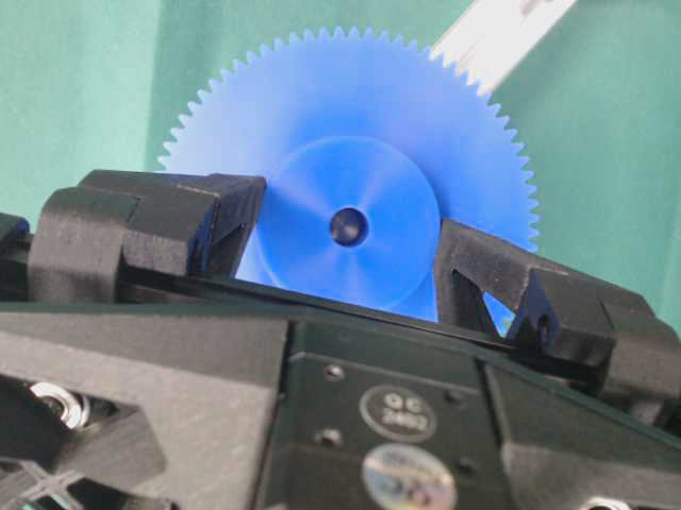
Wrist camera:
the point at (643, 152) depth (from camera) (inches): 11
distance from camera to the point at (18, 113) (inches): 11
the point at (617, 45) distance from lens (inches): 11
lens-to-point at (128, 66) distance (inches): 11
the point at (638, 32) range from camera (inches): 11
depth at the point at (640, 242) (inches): 11
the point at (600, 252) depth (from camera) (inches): 11
